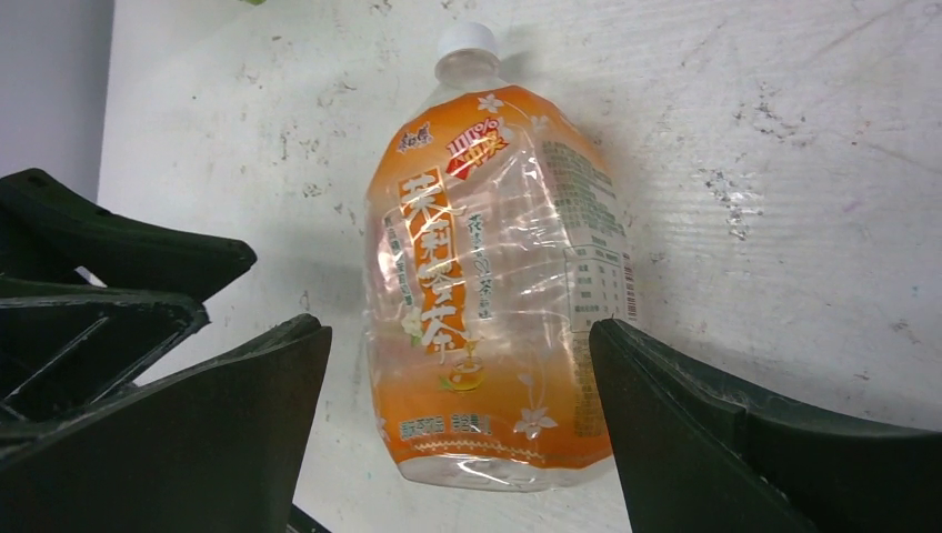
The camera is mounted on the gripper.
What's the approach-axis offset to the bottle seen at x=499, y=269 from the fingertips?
25 millimetres
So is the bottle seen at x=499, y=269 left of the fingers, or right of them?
right
